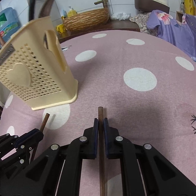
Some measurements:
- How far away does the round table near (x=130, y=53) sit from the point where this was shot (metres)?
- 0.234 metres
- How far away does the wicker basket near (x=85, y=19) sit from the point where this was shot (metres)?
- 0.443 metres
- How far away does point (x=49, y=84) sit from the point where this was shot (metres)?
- 0.134 metres
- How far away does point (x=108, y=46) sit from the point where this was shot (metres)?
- 0.282 metres
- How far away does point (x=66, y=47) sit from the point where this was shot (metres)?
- 0.378 metres
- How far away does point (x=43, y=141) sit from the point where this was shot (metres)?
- 0.139 metres
